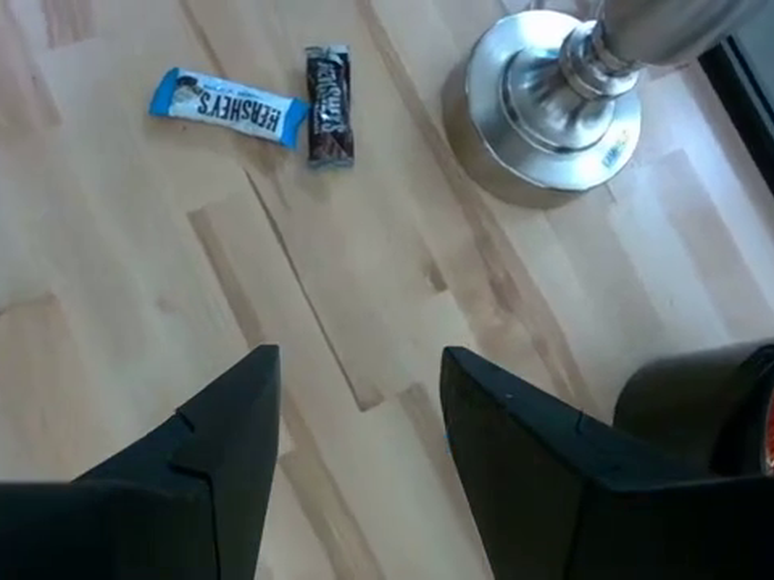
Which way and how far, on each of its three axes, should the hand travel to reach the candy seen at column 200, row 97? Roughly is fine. Go 0.09 meters left, 0.05 meters up and 0.24 meters forward.
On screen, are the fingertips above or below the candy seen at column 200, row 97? In the picture, the fingertips are below the candy seen at column 200, row 97.
